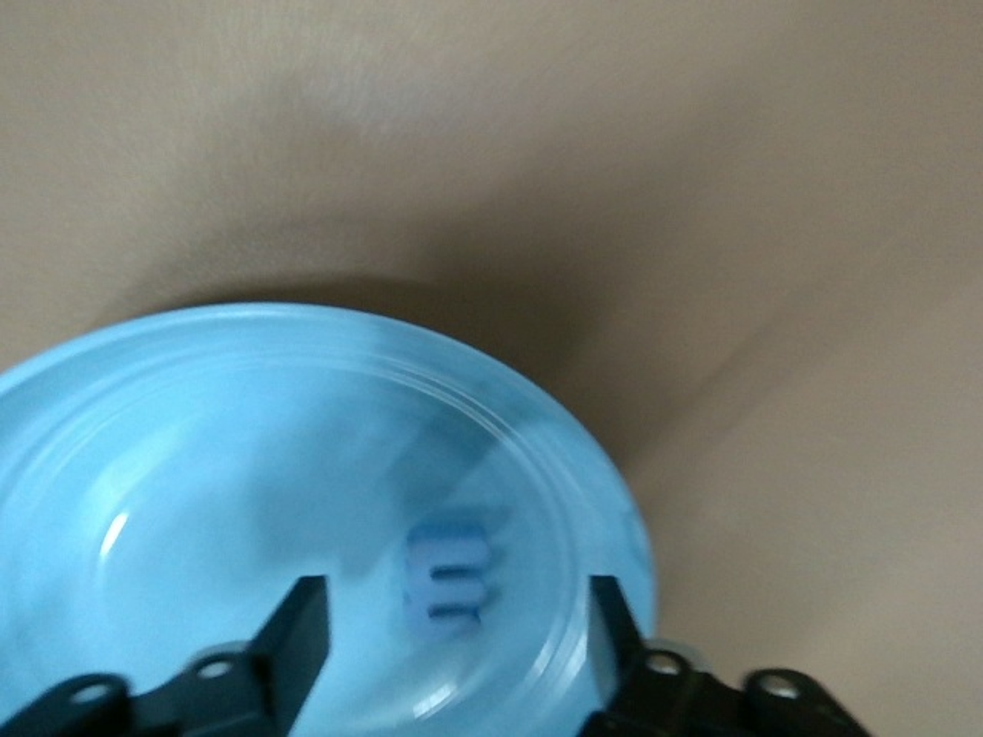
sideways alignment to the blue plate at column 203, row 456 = 6.7 cm to the left.
